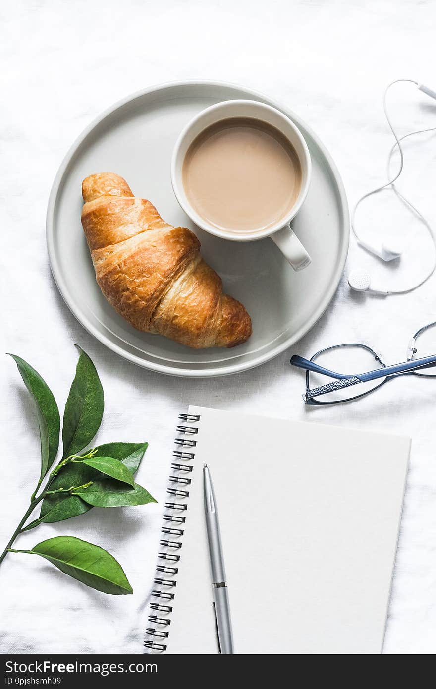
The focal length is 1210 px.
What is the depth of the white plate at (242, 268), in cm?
81.1
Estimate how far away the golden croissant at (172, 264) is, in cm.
78.2
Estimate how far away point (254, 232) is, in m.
0.772
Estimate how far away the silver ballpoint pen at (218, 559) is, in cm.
79.3
